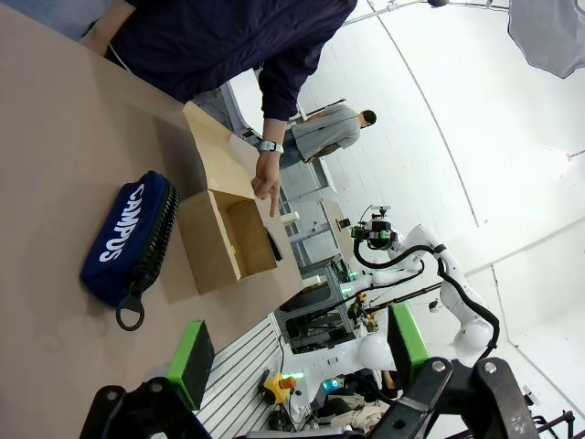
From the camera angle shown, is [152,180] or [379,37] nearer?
[152,180]

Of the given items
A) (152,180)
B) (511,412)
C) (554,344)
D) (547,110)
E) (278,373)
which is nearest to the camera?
(511,412)

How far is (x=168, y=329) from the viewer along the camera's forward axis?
484 mm

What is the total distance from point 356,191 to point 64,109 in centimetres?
396.7

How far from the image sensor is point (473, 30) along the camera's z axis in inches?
139.67

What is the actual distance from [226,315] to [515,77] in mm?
4677

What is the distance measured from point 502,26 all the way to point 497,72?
0.82 metres

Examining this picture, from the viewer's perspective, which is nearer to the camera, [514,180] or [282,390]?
[282,390]

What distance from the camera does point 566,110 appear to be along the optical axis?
10.461 feet

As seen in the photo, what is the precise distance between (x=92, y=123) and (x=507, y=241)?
4412 mm

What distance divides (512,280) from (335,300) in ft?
8.87

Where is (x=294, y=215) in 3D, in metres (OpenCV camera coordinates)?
(0.009, -0.049, 1.797)

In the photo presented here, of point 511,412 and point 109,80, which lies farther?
point 109,80

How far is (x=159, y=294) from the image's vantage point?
0.50 meters

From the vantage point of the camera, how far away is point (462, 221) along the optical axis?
3.80m

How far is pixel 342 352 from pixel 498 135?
3860mm

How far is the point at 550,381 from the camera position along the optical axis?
2241mm

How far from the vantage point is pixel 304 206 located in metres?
4.17

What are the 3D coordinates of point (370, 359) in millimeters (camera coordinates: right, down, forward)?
(246, 430, 975)

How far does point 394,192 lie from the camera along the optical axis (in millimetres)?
4048

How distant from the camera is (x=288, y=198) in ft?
14.35

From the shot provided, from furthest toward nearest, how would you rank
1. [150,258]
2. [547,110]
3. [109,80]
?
[547,110], [109,80], [150,258]

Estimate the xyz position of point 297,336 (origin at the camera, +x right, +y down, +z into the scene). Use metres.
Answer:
(0.040, 1.006, 2.879)
